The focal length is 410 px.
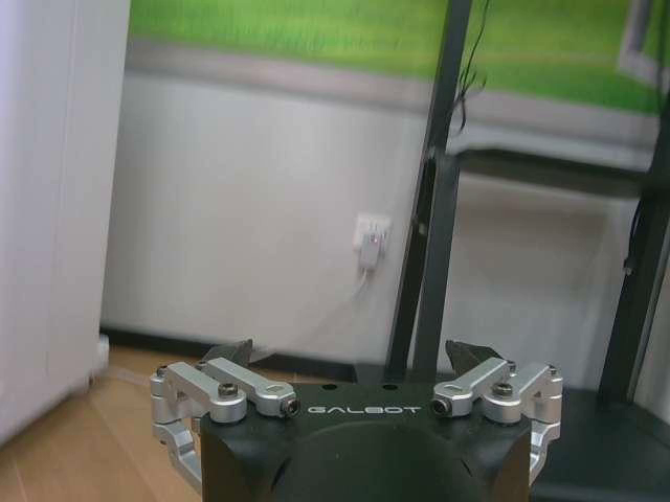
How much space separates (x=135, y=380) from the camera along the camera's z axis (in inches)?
36.03

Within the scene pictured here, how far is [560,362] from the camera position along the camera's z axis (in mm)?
1051

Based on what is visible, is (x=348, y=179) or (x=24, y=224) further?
(x=348, y=179)

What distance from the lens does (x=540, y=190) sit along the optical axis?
1.007 metres

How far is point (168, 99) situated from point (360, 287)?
65.8 cm

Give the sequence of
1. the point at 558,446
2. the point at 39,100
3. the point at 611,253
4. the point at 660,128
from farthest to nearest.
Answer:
1. the point at 611,253
2. the point at 660,128
3. the point at 558,446
4. the point at 39,100

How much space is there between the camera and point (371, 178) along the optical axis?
3.296 feet

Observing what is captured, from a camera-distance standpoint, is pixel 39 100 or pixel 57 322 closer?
pixel 39 100

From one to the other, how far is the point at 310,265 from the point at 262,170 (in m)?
0.261

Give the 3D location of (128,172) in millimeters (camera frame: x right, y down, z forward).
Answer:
(-497, -206, 1008)

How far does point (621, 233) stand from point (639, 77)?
375 millimetres

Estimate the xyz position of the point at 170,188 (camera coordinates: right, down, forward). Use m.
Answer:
(-0.394, -0.165, 1.013)

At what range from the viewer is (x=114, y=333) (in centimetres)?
106.1

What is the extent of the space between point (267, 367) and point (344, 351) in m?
0.204

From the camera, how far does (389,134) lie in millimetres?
992

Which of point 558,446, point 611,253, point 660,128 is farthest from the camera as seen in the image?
point 611,253

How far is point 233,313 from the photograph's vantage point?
1.049m

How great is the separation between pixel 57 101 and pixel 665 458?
117.3cm

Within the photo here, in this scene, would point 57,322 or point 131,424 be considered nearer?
point 57,322

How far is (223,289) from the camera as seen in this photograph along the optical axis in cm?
104.3

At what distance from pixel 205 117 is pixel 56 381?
64.8 centimetres

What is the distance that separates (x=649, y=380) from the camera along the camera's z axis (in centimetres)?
97.2

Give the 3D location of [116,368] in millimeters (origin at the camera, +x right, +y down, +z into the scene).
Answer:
(-499, 268, 957)
